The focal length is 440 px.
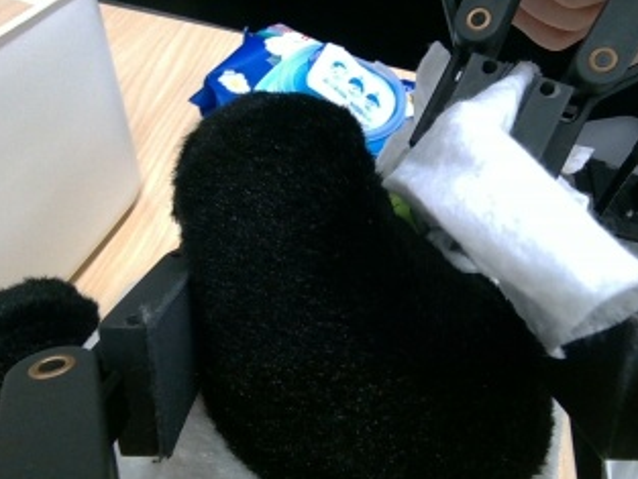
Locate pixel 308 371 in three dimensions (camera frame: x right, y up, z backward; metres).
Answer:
(-0.002, -0.023, -0.076)

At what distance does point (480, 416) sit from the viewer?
0.076 meters

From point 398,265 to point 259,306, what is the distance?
0.98 inches

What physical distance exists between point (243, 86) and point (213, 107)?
2.7cm

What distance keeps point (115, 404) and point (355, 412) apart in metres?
0.038

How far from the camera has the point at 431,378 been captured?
75 mm

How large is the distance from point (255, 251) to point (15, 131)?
0.549 ft

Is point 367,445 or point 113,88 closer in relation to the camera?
point 367,445

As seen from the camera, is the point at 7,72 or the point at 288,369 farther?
the point at 7,72

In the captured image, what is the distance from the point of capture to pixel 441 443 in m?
0.075

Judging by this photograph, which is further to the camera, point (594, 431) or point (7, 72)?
point (7, 72)

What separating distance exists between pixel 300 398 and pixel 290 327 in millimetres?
13

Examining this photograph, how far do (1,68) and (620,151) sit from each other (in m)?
1.576

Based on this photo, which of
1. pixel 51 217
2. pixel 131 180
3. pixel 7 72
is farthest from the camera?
pixel 131 180

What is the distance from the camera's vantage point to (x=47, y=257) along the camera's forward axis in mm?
233

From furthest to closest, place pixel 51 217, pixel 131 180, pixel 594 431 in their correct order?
pixel 131 180 > pixel 51 217 > pixel 594 431

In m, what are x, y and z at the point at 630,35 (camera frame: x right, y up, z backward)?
(0.066, 0.043, -0.091)

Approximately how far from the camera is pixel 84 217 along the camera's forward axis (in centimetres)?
25.0

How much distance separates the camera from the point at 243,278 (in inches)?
2.97

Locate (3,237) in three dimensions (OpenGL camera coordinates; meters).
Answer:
(-0.141, 0.001, -0.199)

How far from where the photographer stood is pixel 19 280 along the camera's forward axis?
0.218m

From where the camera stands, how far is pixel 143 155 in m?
0.335

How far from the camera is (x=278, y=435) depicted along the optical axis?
78mm
